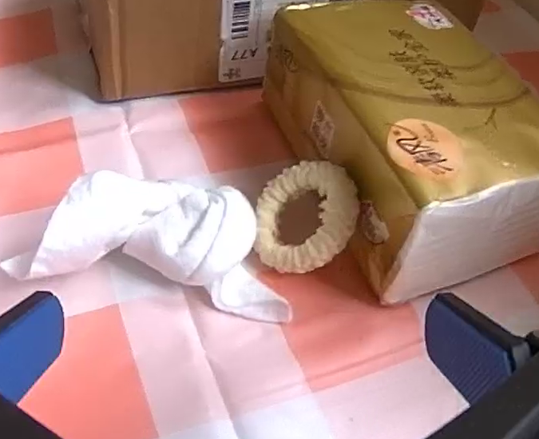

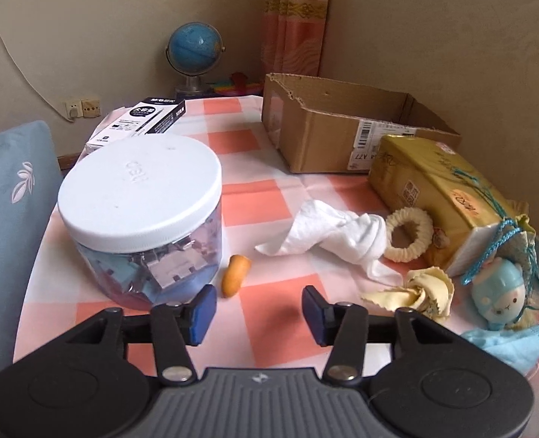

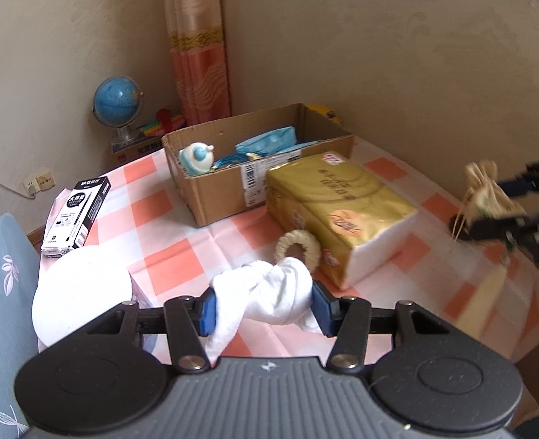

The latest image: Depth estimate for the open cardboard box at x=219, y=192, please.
roughly 272 millimetres
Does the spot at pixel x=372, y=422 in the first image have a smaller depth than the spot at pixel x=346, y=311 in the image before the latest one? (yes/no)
no
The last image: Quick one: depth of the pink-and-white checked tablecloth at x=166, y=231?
roughly 294 millimetres
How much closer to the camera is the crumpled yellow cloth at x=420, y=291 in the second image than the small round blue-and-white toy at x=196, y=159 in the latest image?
179 millimetres
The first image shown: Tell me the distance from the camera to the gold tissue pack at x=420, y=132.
roughly 214 millimetres
